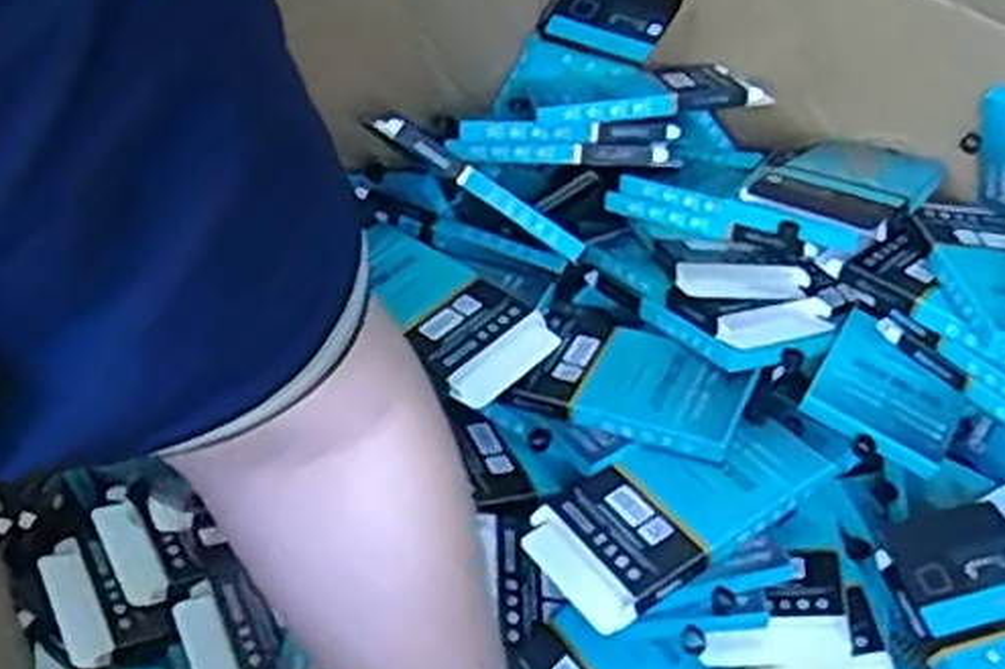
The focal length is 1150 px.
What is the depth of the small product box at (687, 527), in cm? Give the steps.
Edges: (557, 589), (788, 429)
True size ~ 14.7 cm
Size in pixels = sqrt((788 - 557)**2 + (589 - 429)**2) = 281 px
Depth = focal length * true size / size in pixels = 1150 * 14.7 / 281 = 60.2 cm
